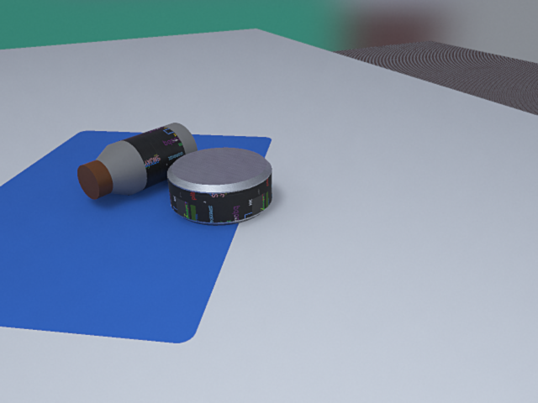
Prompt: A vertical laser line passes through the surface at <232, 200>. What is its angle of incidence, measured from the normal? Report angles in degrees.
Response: 90

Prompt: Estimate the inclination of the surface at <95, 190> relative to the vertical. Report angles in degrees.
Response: 0

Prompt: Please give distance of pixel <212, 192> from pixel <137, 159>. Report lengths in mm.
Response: 85

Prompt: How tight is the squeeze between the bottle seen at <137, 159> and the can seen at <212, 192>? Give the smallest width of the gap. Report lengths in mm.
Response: 14

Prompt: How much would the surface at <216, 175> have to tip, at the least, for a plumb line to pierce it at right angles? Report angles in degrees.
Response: 0

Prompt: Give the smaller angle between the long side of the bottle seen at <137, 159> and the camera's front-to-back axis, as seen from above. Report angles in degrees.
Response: 39

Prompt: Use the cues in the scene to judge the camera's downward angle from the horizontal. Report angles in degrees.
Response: 28

